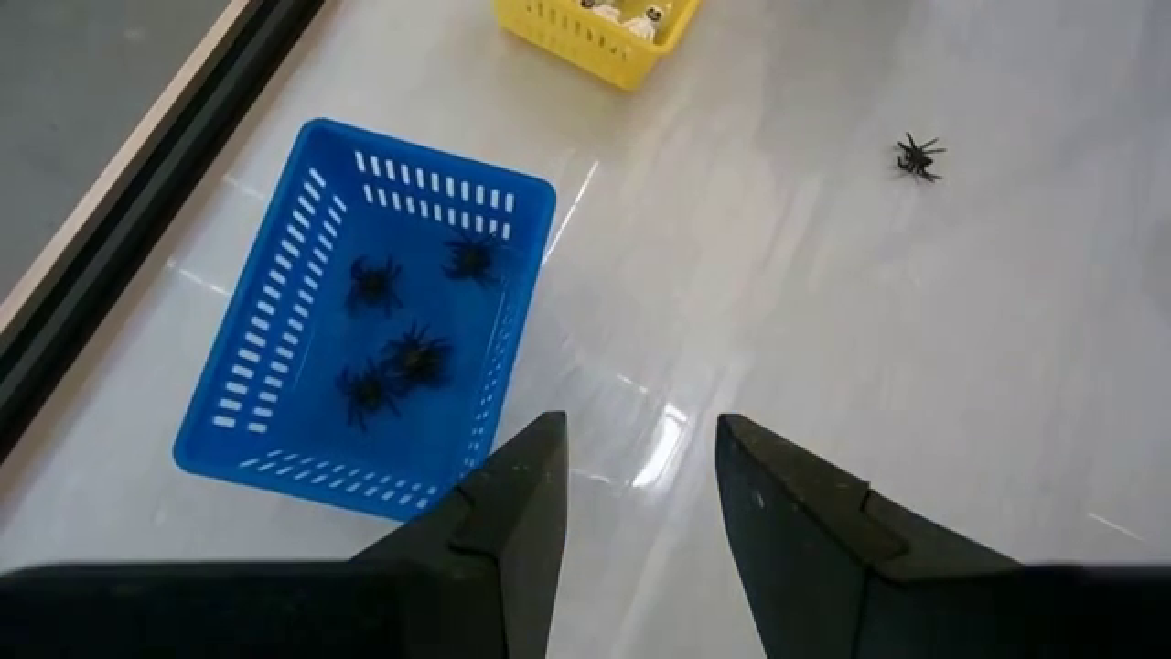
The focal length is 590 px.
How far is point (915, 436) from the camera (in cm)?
32.4
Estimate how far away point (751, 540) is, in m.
0.089
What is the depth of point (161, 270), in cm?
28.7
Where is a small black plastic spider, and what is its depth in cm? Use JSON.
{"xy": [917, 158], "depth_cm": 36.2}
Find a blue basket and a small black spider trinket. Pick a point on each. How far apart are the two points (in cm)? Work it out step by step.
Blue basket: pixel (379, 198), depth ≈ 29.5 cm
Small black spider trinket: pixel (368, 390), depth ≈ 28.5 cm
Difference across the image ≈ 9.5 cm
Depth difference = 29.5 − 28.5 = 1.0 cm
Distance = √(difference across the image² + depth difference²) = √(9.5² + 1.0²) = 9.6 cm
